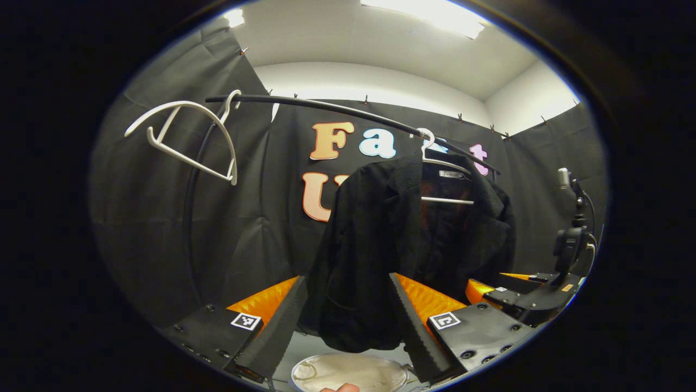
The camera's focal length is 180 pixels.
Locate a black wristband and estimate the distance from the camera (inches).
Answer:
Not in view
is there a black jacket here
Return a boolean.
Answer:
True
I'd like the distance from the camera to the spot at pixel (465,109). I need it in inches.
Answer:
60.0 inches
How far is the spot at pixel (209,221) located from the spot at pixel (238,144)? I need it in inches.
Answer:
19.0 inches
